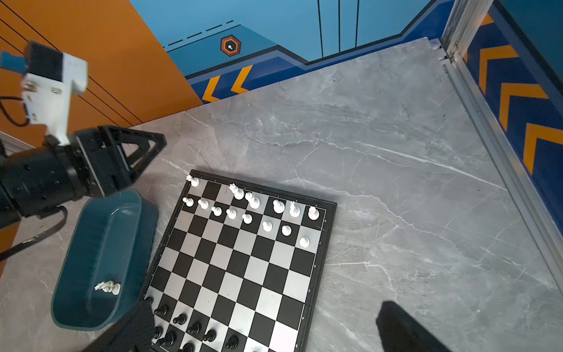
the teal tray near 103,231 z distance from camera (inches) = 19.9
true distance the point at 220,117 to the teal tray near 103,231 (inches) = 14.6
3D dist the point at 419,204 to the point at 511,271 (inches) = 5.2
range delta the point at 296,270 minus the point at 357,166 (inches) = -2.7
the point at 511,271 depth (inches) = 13.3
